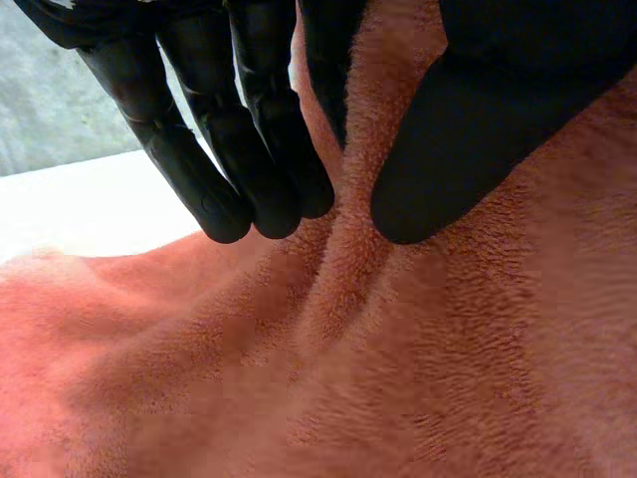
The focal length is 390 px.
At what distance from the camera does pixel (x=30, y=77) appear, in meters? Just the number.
0.523
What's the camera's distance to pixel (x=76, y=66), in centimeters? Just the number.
55.3
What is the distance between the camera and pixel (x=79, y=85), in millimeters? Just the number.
563
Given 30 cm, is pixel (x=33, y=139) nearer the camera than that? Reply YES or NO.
NO
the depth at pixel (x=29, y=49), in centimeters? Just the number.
51.4
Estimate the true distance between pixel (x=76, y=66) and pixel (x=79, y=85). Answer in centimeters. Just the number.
2.5
